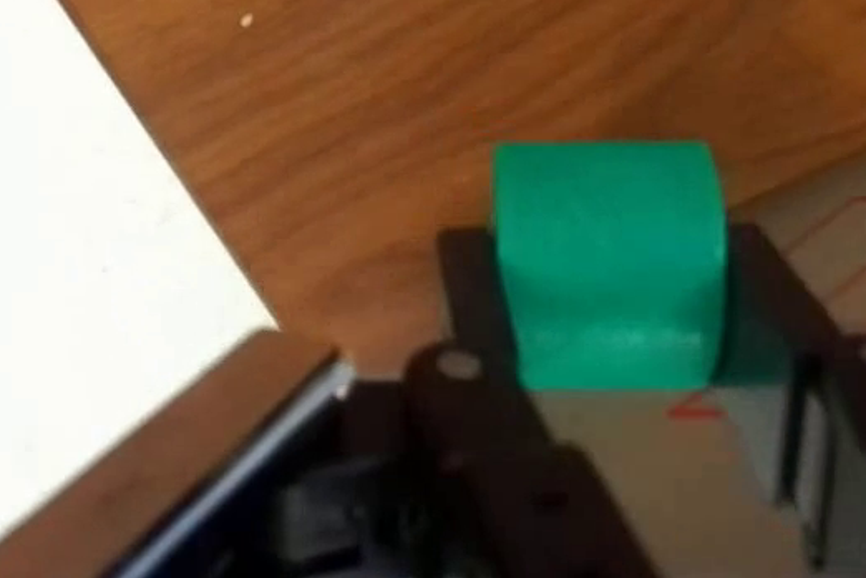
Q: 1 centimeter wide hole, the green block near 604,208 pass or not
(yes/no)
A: No.
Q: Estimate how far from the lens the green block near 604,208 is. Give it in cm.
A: Around 15.9 centimeters.
